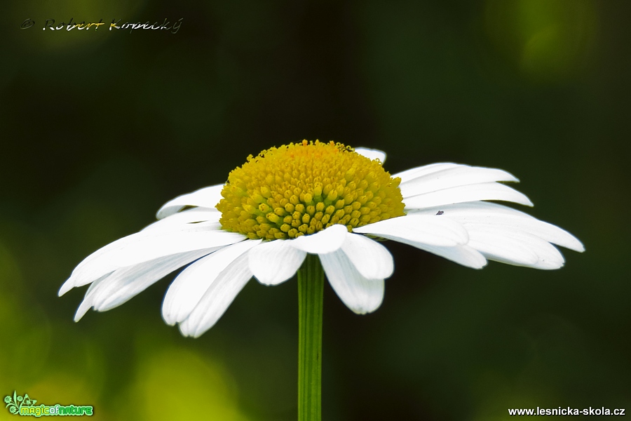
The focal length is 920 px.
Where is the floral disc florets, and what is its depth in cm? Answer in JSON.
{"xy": [306, 191], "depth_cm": 8.8}
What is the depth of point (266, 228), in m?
0.086
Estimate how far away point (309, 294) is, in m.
0.082
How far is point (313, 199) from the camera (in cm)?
8.8
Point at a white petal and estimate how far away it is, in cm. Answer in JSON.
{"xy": [145, 252], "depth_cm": 8.3}
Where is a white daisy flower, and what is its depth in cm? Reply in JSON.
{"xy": [315, 224], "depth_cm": 8.6}
